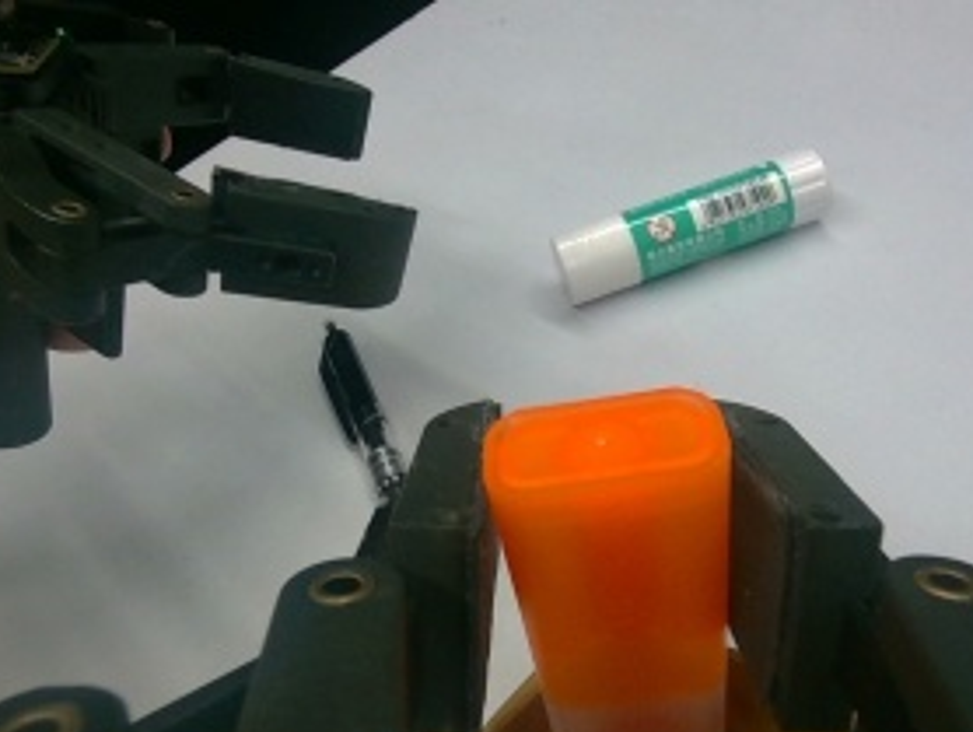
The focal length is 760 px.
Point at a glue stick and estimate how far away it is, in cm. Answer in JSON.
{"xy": [750, 204], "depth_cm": 25.7}
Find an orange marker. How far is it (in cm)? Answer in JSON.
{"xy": [635, 516], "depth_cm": 6.9}
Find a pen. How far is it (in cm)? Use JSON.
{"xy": [341, 373], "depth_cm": 27.3}
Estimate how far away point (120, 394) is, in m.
0.307
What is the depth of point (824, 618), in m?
0.073
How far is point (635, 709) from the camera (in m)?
0.081
